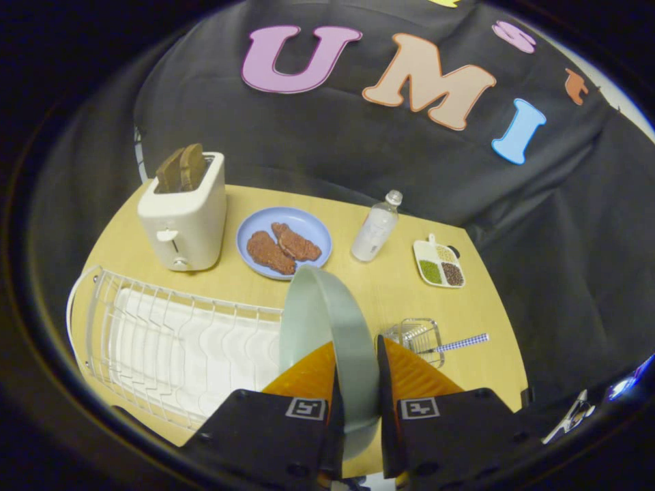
The spot at pixel <234, 210> sits fifty-two centimetres from the camera.
The z-distance from the camera to the spot at pixel <263, 148> is sixty-two centimetres.
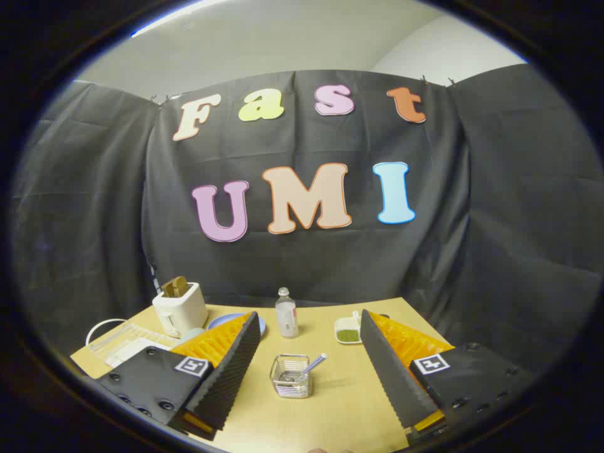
The spot at pixel <256, 163> sits eighty-nine centimetres from the camera.
The z-distance from the camera to the spot at pixel <234, 250> is ninety-two centimetres.
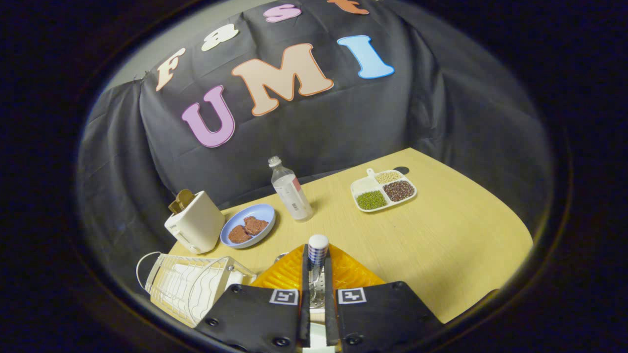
The spot at pixel <280, 165> sits thirty-seven centimetres from the camera.
The z-distance from the camera to the spot at pixel <425, 232> is twenty-three centimetres.
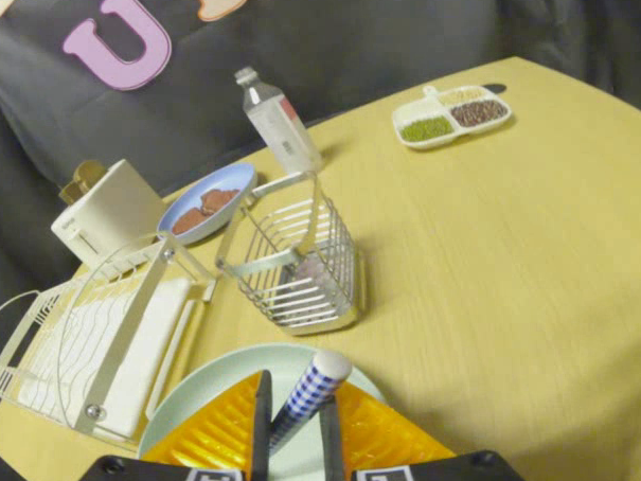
The spot at pixel <500, 447> sits thirteen centimetres from the camera.
The z-distance from the camera to the spot at pixel <296, 358> is twenty-three centimetres.
